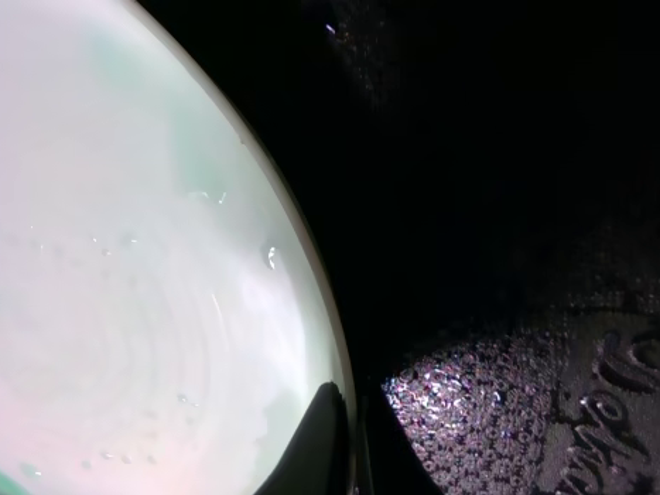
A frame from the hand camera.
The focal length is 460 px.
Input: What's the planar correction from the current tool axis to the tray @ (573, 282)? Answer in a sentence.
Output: To point right at the tray @ (573, 282), I need to shift 0.041 meters to the right and 0.033 meters up.
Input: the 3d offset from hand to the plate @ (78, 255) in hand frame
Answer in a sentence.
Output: For the tool tip to get to the plate @ (78, 255), move it 0.064 meters to the left, 0.025 meters up and 0.028 meters forward.
